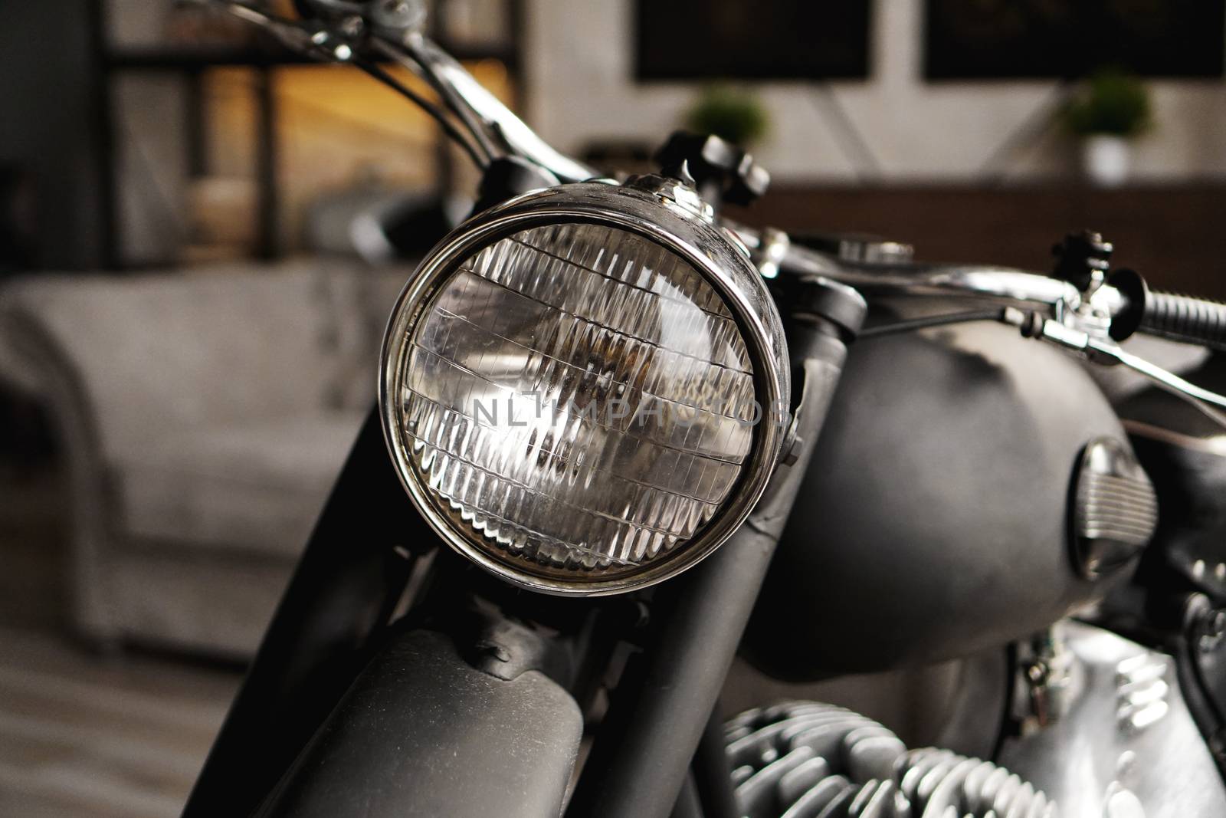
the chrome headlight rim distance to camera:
72.7 centimetres
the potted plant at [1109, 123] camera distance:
431.8 centimetres
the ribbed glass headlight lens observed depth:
77.6 centimetres
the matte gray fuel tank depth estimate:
91.5 centimetres
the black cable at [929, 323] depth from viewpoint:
91.6 centimetres
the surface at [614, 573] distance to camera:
77.5 centimetres
